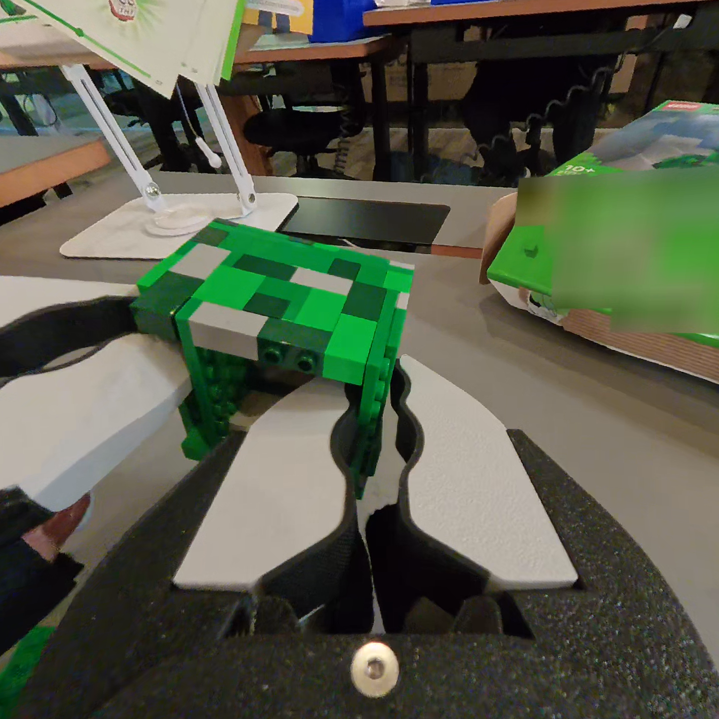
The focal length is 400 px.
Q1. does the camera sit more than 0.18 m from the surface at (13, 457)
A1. no

